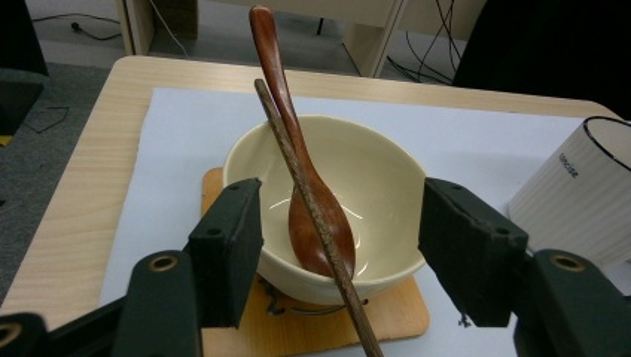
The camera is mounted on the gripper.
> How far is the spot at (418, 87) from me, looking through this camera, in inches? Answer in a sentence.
The camera sees the spot at (418, 87) at a depth of 19.0 in.
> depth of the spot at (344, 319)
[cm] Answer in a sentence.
The spot at (344, 319) appears at a camera distance of 19.1 cm.
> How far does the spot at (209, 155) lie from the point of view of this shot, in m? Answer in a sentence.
Seen from the camera, the spot at (209, 155) lies at a depth of 0.268 m.
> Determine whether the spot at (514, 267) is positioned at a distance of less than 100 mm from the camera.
Yes.
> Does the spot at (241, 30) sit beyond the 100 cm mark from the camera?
Yes.
